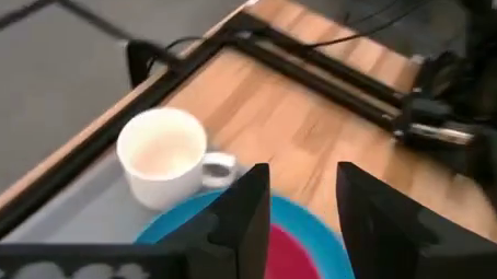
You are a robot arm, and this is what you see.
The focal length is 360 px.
the mug approach depth from the fingertips	0.216 m.
gripper lateral delta to the mug	Left 0.118 m.
